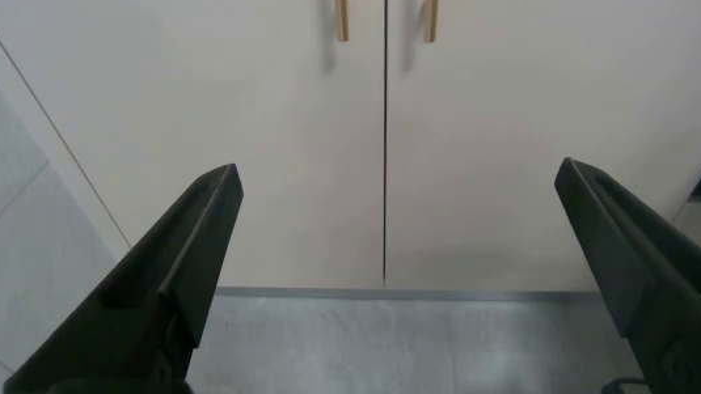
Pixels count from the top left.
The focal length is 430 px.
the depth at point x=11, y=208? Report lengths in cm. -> Along the camera's viewing axis, point x=11, y=208 is 53.5 cm out.
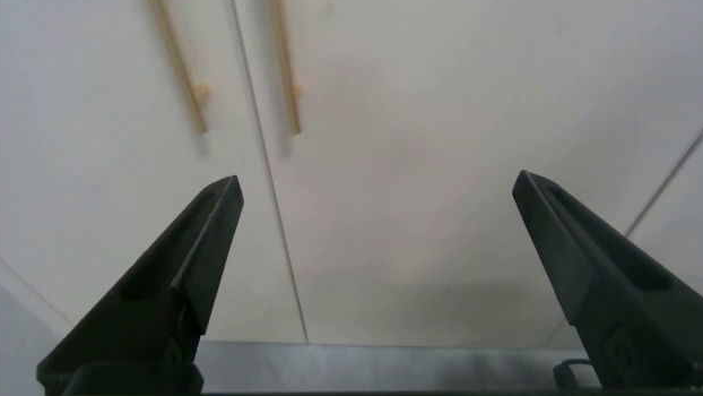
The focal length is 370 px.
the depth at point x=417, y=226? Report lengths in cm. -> Along the camera's viewing axis, point x=417, y=226 is 42.7 cm out.
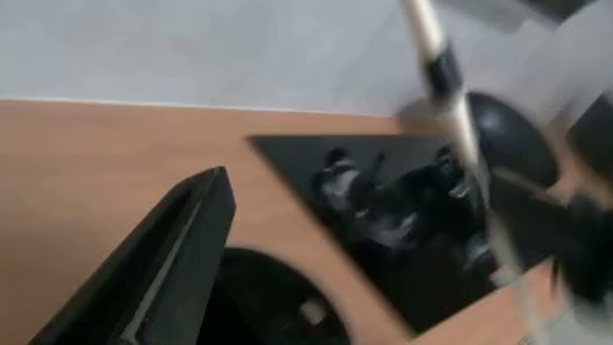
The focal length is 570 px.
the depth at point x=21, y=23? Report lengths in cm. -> Along the camera's viewing axis, point x=21, y=23 is 69.1 cm out.
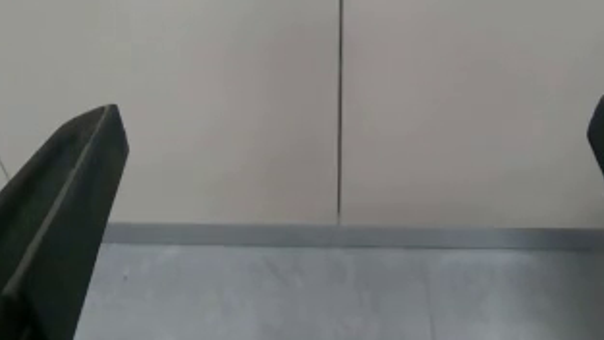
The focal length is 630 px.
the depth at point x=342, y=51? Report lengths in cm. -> Along the camera's viewing axis, point x=342, y=51 is 64.5 cm out.
